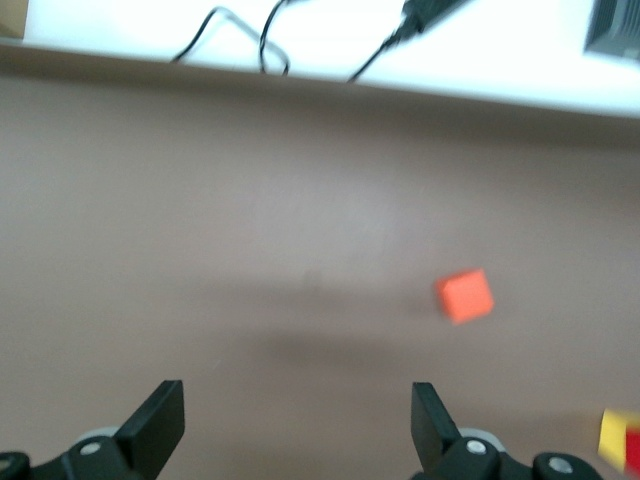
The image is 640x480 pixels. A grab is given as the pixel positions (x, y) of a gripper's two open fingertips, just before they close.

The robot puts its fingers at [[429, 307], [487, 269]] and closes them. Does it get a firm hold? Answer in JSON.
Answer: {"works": true}

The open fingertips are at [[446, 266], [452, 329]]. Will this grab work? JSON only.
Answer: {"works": true}

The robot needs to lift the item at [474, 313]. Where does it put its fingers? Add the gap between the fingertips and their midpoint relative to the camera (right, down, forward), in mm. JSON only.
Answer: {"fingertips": [[458, 268], [469, 320]], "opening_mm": 71, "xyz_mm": [184, 66, 506]}

